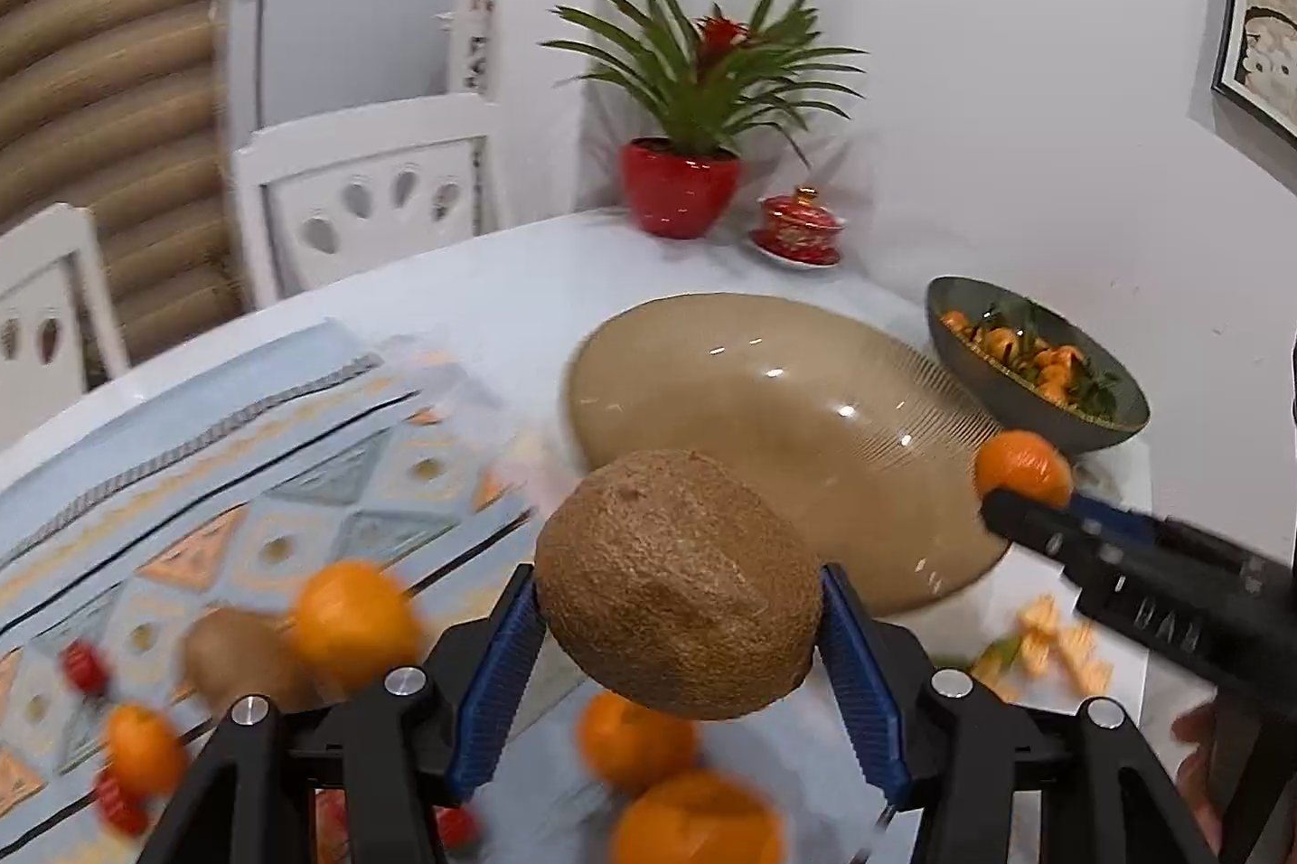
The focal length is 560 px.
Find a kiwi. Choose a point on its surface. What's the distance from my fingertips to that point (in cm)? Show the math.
Where the fingertips would meet: at (674, 581), depth: about 13.1 cm
Kiwi: at (677, 588), depth: about 9.1 cm
Ahead = object depth - fingertip depth = 9.1 - 13.1 = -4.0 cm
Right of the fingertips: about 0.1 cm
Down from the fingertips: about -0.9 cm
Total distance = sqrt(ahead^2 + right^2 + down^2) = sqrt((-4.0)^2 + 0.1^2 + (-0.9)^2) = 4.1 cm
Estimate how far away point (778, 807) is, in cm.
18.7
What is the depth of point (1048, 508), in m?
0.157
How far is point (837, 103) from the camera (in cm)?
60.4
